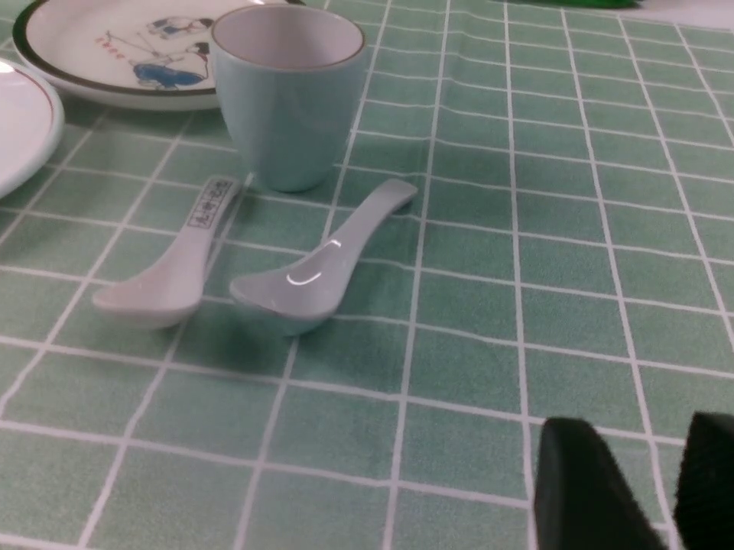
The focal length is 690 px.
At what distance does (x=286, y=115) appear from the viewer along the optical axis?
328 millimetres

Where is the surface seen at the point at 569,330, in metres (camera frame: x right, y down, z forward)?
(0.093, 0.025, 0.315)

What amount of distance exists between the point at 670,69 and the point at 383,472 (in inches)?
16.24

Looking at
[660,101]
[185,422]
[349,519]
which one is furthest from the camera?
[660,101]

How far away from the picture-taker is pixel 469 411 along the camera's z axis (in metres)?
0.277

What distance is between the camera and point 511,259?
348 mm

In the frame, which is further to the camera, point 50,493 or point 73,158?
point 73,158

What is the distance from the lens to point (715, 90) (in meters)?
0.500

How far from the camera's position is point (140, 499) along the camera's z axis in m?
0.239

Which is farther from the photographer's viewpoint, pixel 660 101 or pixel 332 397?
pixel 660 101

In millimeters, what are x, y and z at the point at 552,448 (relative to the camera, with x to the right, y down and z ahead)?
(26, 25, 97)

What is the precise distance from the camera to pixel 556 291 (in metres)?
0.332

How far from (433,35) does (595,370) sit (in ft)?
1.080

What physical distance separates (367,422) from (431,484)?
3.5 centimetres

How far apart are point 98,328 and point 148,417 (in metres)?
0.054

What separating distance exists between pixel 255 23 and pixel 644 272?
0.233m

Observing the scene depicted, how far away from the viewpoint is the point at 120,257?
1.073ft

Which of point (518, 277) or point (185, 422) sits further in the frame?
point (518, 277)

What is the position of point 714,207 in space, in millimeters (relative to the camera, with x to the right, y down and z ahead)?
(199, -39, 394)

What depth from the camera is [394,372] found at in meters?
0.288

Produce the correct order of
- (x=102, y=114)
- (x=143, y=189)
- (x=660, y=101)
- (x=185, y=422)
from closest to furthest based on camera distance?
(x=185, y=422) → (x=143, y=189) → (x=102, y=114) → (x=660, y=101)

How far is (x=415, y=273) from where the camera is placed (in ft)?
1.097

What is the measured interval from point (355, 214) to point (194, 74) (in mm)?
177
